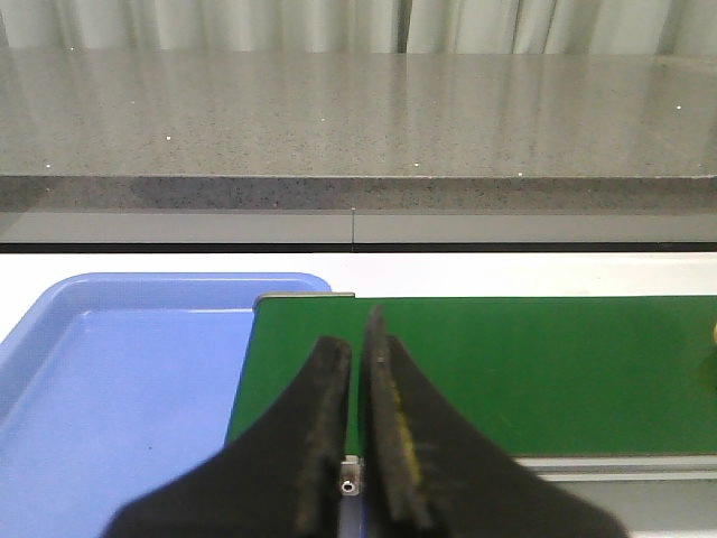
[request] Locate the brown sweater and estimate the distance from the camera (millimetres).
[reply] This image doesn't seem to have a brown sweater in it.
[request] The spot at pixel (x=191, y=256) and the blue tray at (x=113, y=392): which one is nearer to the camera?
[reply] The blue tray at (x=113, y=392), by the look of it.
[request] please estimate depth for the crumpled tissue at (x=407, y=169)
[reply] I'd need a view that shows the crumpled tissue, and this one doesn't.
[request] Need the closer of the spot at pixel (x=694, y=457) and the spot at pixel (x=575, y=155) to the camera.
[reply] The spot at pixel (x=694, y=457) is the nearer one.
